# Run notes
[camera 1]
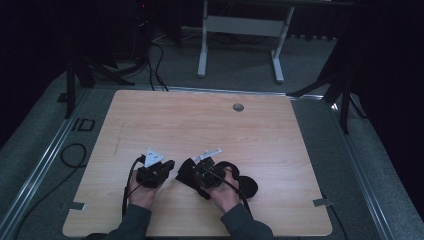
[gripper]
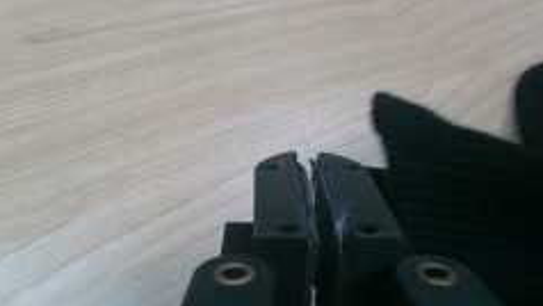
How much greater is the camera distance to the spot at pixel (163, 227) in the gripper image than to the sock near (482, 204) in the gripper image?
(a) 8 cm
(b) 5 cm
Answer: b
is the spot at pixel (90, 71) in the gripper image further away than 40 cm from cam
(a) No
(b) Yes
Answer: a
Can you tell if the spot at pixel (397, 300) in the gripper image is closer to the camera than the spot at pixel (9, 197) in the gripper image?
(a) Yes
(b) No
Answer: a
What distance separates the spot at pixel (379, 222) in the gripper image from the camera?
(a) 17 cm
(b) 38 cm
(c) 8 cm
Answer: c
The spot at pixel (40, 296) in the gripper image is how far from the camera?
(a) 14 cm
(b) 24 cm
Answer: a
